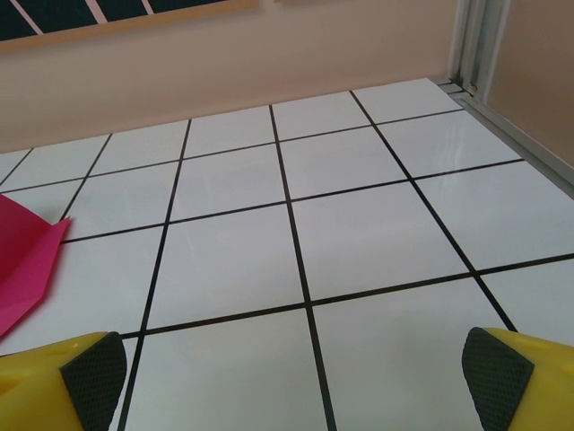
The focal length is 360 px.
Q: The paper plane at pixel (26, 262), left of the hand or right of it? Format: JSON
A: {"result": "left"}
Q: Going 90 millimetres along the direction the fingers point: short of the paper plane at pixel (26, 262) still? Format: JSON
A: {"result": true}
